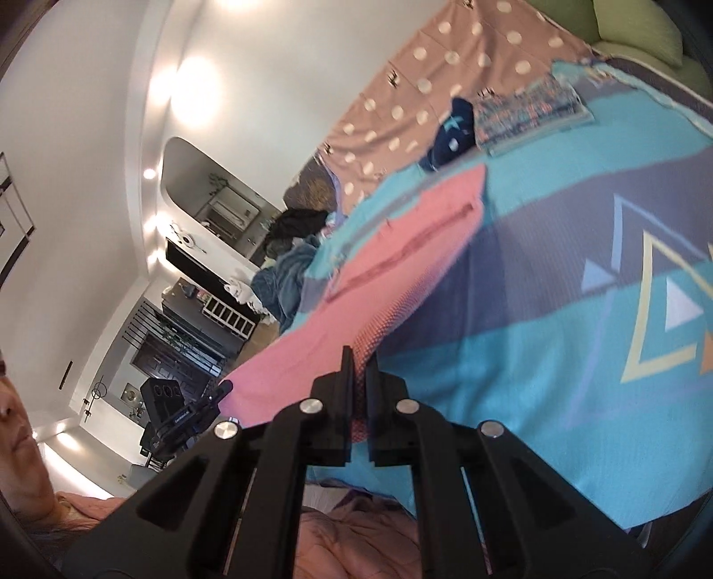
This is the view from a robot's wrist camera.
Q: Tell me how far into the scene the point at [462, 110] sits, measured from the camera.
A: 52.7 cm.
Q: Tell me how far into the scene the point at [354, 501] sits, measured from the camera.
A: 28.8 cm.
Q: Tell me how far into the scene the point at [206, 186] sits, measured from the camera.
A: 363.6 cm.
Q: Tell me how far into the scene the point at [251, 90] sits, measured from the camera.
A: 144.4 cm.
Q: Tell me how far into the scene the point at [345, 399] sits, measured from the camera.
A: 8.6 cm.
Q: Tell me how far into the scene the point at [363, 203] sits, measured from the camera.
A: 109.7 cm.
